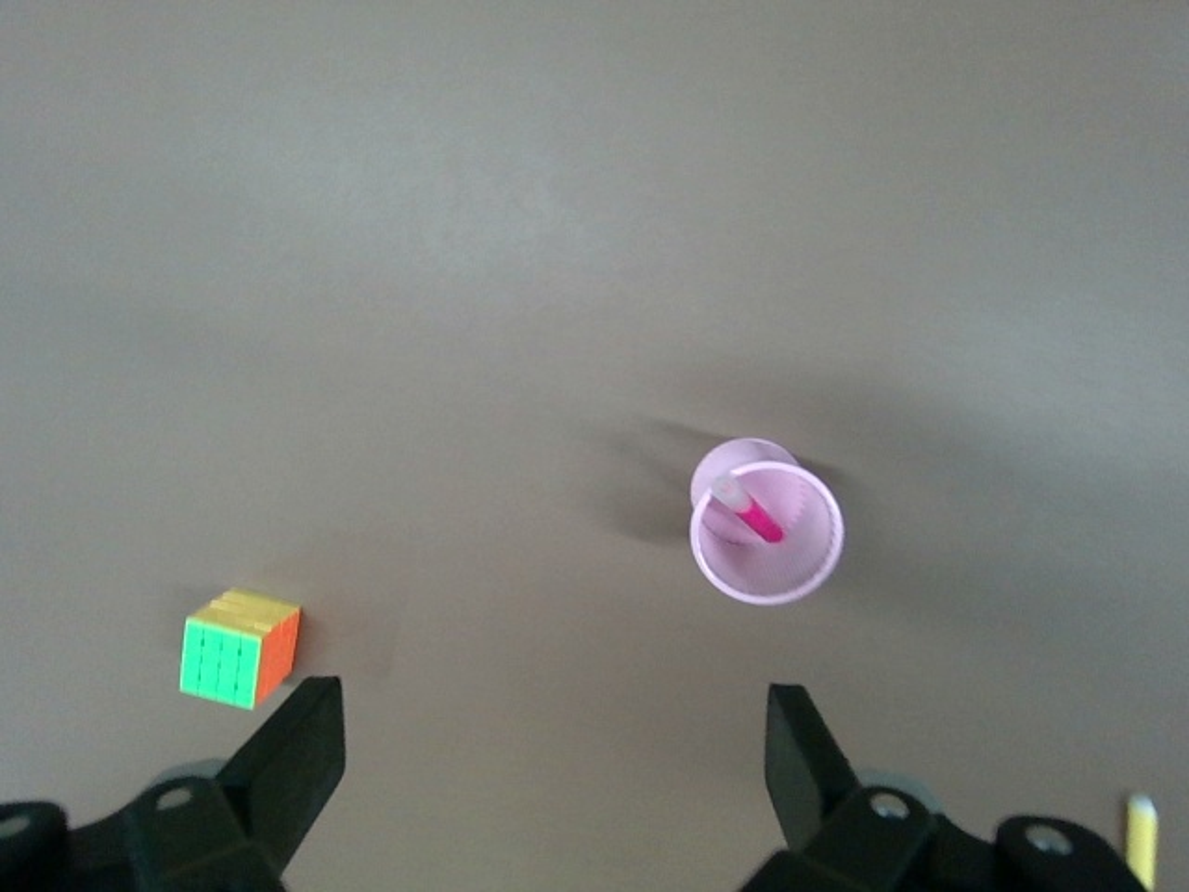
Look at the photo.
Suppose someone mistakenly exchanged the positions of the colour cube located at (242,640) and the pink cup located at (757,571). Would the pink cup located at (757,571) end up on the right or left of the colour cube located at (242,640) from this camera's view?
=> Left
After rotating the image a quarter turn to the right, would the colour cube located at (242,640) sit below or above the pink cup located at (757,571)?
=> Above
